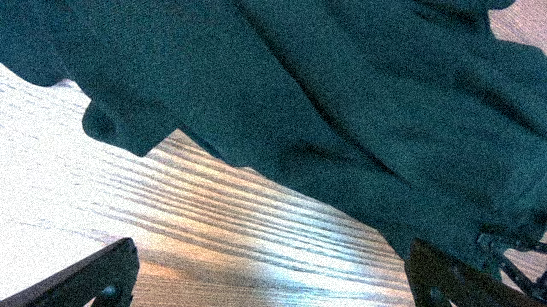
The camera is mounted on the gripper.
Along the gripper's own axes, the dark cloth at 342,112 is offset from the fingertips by 2.2 inches to the right, 0.2 inches up and 5.8 inches forward.
